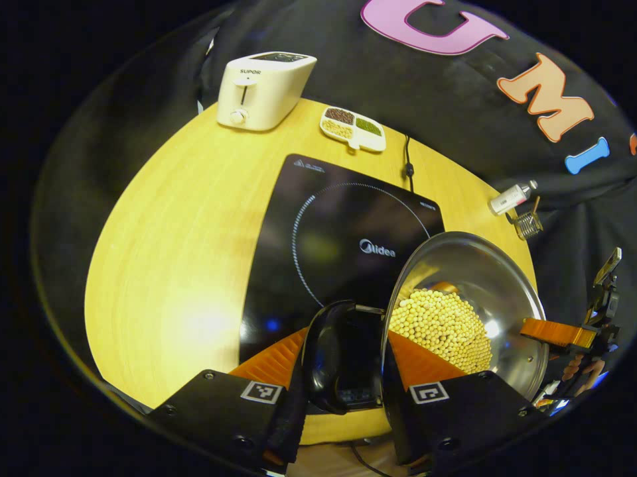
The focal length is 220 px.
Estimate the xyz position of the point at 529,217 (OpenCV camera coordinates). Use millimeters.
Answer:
(727, -92, 460)

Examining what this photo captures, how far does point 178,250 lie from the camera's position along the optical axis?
8.59 inches

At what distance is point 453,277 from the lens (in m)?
0.194

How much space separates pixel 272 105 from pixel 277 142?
83 millimetres

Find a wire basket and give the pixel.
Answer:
(527, 224)

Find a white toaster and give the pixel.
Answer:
(261, 89)

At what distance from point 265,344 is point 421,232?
25.8 cm

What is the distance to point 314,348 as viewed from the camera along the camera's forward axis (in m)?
0.103

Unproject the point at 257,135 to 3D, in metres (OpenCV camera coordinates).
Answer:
(-0.121, -0.216, 0.341)

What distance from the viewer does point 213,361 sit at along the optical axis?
173 mm

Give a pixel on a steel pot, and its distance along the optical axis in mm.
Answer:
(486, 278), 183 mm

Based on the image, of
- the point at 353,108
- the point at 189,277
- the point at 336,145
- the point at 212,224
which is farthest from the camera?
the point at 353,108

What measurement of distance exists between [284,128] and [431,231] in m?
0.353

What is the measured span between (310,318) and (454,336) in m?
0.150

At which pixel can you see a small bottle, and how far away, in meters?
[509, 197], 0.417 meters

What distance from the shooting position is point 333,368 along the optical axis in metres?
0.090

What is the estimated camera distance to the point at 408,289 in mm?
185

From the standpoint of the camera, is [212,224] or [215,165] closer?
[212,224]

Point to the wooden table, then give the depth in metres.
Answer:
(175, 225), 0.229 metres

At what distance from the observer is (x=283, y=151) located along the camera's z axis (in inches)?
13.36

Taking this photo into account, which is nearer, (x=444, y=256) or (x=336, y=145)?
(x=444, y=256)

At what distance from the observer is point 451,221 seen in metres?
0.394

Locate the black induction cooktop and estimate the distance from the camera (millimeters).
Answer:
[320, 238], 230 millimeters
